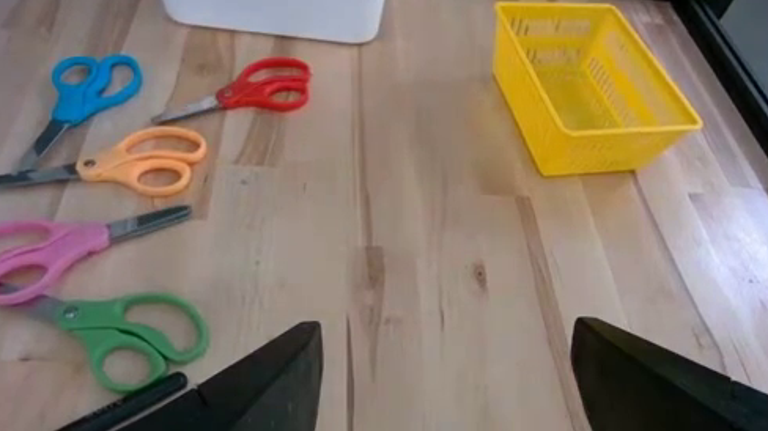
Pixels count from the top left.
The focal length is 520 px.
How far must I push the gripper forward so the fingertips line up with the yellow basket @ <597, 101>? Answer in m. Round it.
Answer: About 0.36 m, forward only.
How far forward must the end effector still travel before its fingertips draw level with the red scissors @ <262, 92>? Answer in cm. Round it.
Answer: About 31 cm.
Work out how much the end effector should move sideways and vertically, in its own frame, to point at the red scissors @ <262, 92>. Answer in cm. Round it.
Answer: Shift 12 cm to the left and 4 cm up.
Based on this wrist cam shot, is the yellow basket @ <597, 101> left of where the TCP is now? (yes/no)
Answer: no
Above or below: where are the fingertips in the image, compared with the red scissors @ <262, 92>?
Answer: In the image, the fingertips are below the red scissors @ <262, 92>.
